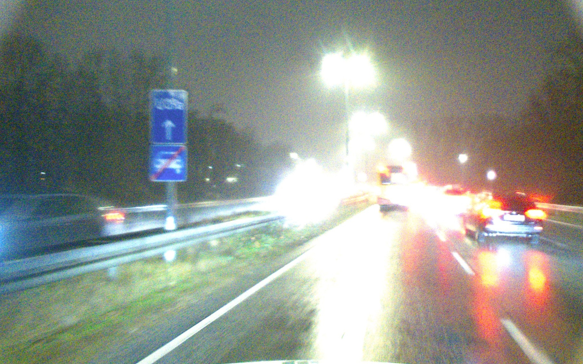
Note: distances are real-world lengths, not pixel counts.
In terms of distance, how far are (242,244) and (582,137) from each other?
31.1 m

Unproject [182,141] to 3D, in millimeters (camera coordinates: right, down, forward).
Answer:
(-1896, -666, 8570)

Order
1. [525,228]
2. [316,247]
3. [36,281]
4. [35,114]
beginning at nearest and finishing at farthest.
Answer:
[36,281] → [316,247] → [525,228] → [35,114]

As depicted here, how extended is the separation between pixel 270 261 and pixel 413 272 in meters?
2.83

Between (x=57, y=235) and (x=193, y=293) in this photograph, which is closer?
(x=193, y=293)

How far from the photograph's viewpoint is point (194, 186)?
8599mm

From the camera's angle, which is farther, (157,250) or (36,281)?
(157,250)

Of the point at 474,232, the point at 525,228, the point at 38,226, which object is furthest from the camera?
the point at 474,232

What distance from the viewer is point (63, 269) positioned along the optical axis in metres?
5.53

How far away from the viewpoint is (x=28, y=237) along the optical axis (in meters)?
8.75

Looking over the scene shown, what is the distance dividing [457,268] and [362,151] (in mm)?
28223

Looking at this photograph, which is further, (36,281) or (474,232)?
(474,232)

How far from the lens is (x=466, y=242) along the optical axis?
14.2m

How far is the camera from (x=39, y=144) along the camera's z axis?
45.7m

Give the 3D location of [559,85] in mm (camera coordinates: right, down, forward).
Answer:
(22270, -7602, 40711)

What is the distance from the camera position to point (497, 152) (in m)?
63.2

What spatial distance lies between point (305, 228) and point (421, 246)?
5.47 m

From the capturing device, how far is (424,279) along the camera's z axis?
8.38m

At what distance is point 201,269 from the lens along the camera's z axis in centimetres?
853

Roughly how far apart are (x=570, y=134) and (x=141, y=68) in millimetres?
32830

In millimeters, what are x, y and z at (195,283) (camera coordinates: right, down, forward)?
(-1457, 1478, 7540)

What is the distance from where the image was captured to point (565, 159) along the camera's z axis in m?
46.3

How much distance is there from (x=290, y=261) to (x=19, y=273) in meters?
5.86
